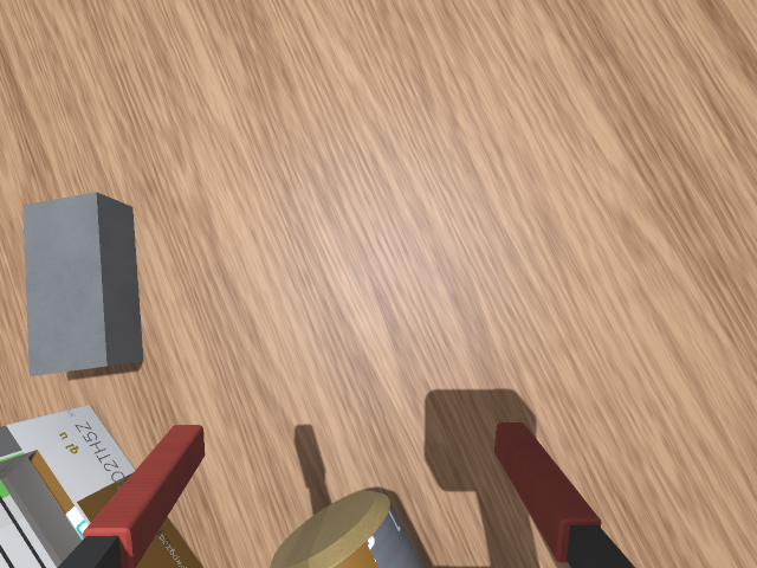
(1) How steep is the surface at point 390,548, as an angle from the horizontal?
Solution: 62 deg
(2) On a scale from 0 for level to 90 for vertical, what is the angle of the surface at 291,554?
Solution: 90 deg
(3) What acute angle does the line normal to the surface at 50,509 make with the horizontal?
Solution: 90 deg
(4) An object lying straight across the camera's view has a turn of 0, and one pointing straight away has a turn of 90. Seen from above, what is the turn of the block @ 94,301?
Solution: 82 deg
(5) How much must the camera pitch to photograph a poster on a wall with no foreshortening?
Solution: 82 deg
